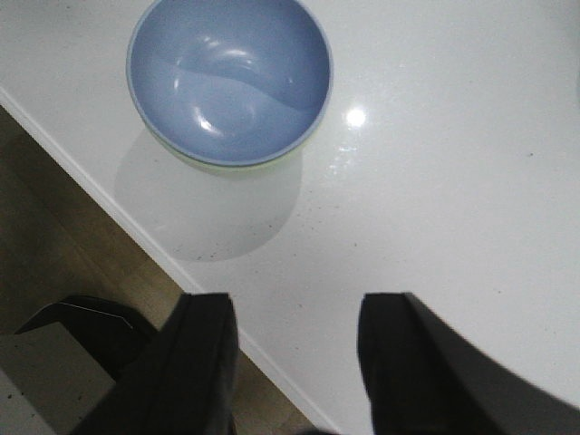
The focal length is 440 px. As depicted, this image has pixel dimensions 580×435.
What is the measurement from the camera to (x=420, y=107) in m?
0.362

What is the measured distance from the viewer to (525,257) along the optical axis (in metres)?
0.321

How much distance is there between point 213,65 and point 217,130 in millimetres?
48

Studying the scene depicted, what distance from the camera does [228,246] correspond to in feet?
1.044

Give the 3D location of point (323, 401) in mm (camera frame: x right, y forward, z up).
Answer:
(19, 287, -124)

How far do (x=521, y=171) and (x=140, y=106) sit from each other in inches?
11.05

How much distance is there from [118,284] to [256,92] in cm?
80.2

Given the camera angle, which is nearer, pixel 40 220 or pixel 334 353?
pixel 334 353

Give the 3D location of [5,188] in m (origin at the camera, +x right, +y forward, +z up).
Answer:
(-0.694, 1.080, 0.046)

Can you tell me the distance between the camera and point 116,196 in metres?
0.329

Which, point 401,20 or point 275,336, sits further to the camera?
point 401,20

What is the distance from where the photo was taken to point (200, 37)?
1.054 ft

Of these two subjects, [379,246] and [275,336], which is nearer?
[275,336]

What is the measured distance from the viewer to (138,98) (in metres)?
0.273

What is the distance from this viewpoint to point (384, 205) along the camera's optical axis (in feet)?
1.090

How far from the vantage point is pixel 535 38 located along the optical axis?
0.390m

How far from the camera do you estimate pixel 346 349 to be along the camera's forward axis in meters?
0.296

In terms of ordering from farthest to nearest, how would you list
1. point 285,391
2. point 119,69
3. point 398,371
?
point 119,69 → point 285,391 → point 398,371

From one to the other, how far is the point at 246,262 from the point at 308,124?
0.345ft

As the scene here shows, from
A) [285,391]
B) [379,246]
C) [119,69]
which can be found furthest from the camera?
[119,69]

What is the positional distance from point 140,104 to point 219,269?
0.397ft

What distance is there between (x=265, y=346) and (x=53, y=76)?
27.4cm

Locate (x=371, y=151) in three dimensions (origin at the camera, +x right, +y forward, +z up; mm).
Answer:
(61, 347, 44)
